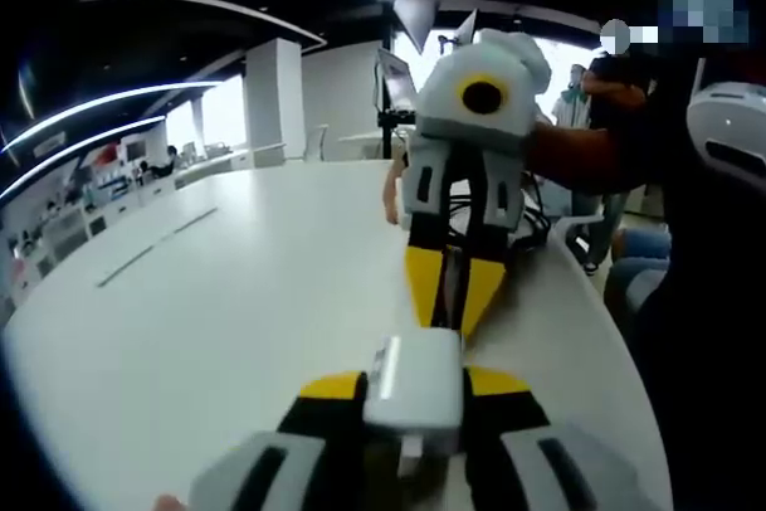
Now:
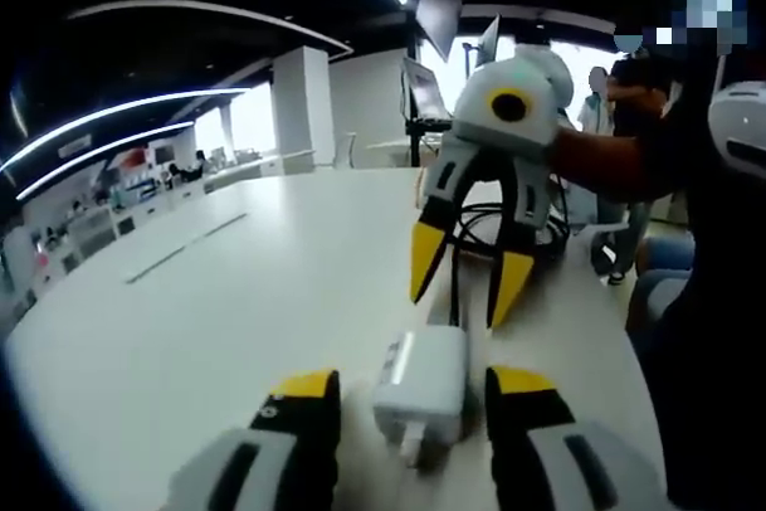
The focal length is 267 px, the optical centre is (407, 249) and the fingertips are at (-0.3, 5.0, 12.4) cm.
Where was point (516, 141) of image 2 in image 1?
[490, 134]
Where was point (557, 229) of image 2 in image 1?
[537, 221]
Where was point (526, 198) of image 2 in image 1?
[497, 195]
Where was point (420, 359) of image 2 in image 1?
[410, 368]
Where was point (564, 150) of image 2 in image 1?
[539, 144]
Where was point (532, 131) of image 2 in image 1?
[508, 123]
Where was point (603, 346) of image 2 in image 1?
[589, 341]
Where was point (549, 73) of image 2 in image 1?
[523, 56]
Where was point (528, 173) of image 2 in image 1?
[501, 167]
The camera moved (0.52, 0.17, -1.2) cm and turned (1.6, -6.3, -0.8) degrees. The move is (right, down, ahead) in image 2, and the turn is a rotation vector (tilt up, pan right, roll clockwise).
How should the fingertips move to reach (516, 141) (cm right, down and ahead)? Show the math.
Match in image 1: (490, 134)
Lens distortion: too large to triangulate
Depth ≈ 16.6 cm
Right of the camera ≈ 7.7 cm
Down from the camera ≈ -7.6 cm
Offset = (right, down, depth) − fingertips = (7.7, -7.6, 16.6) − (-0.3, 5.0, 12.4) = (8.0, -12.6, 4.2) cm
Would the fingertips close on that exact spot? no
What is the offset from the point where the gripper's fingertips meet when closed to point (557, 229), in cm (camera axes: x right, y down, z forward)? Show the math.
Match in image 1: (537, 221)
Lens distortion: too large to triangulate
Depth ≈ 28.2 cm
Right of the camera ≈ 18.0 cm
Down from the camera ≈ -2.3 cm
Offset = (right, down, depth) − fingertips = (18.0, -2.3, 28.2) − (-0.3, 5.0, 12.4) = (18.3, -7.3, 15.8) cm
Would the fingertips close on that exact spot? no
